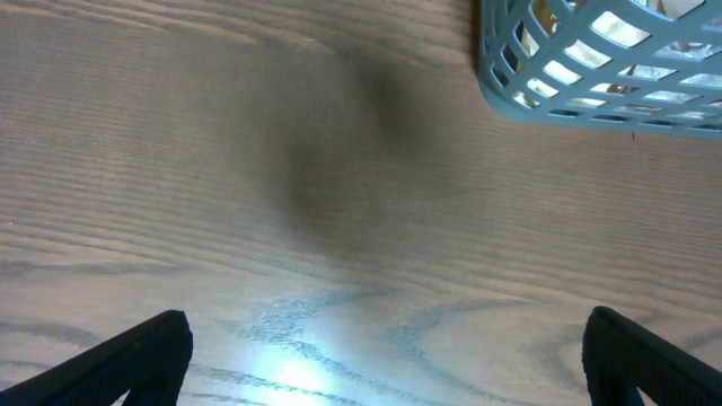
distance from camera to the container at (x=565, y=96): 9.6 inches
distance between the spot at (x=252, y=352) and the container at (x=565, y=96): 11.1 inches
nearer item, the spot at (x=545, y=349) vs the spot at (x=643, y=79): the spot at (x=643, y=79)
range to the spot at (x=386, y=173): 11.4 inches
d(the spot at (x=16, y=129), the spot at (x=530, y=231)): 15.8 inches
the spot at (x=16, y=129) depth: 10.7 inches
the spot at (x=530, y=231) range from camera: 11.4 inches
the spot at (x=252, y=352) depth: 10.4 inches
